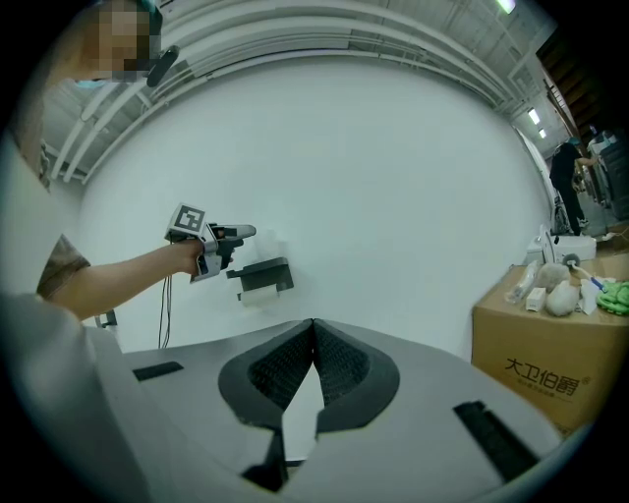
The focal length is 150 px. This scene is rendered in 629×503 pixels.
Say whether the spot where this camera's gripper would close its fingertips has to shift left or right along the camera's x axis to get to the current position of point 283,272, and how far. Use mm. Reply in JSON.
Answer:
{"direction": "left", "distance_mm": 95}

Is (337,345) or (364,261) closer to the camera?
(337,345)

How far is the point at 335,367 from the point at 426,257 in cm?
58.5

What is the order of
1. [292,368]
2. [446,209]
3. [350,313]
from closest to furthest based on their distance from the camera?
1. [292,368]
2. [350,313]
3. [446,209]

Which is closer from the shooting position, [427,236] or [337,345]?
[337,345]

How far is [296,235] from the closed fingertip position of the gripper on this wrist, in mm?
393

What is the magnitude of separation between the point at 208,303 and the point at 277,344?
1.726ft

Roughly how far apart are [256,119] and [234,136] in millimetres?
135

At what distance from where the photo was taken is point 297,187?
50.4 centimetres

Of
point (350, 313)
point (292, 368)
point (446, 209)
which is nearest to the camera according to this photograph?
point (292, 368)

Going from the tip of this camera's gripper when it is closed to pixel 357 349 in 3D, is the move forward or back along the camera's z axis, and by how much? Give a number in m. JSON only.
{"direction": "back", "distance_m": 0.038}

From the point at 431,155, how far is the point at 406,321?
78.9 centimetres

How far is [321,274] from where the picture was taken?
1.547ft

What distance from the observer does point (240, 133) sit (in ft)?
1.723

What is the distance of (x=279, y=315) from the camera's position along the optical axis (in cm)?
45.0

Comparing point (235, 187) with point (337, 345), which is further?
point (235, 187)

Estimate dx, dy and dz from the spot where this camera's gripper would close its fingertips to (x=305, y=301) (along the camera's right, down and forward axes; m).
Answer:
(-0.026, 0.113, 0.353)

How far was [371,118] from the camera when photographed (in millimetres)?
572

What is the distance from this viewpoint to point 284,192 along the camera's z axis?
1.641ft

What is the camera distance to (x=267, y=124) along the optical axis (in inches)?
21.19

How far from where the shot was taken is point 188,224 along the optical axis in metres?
0.243

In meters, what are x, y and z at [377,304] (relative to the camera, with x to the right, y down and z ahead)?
(0.212, 0.187, 0.467)

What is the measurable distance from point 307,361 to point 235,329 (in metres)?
0.471

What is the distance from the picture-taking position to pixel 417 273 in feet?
1.589

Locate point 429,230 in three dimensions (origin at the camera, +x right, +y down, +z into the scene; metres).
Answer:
(0.459, -0.076, 0.508)

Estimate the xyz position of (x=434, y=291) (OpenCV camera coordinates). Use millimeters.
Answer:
(468, 165, 479)

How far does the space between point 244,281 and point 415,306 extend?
2.009ft
